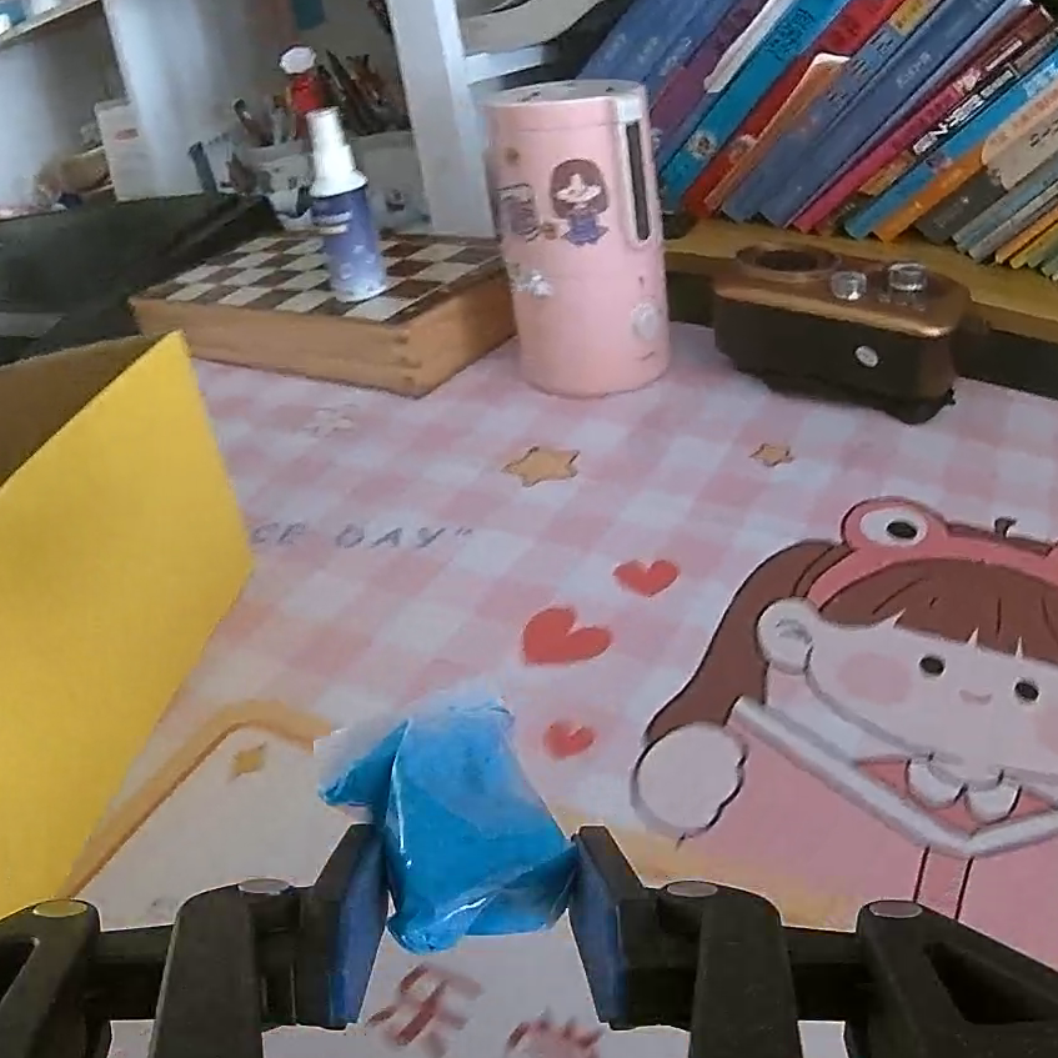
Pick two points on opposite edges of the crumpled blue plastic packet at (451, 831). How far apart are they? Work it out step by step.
Real size ≈ 3.7 cm
Edges: (400, 722), (501, 936)
Size in pixels = sqrt((501 - 400)^2 + (936 - 722)^2) = 237 px
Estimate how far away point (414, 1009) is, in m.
0.240
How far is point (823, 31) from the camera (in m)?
0.455
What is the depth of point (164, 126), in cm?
80.9
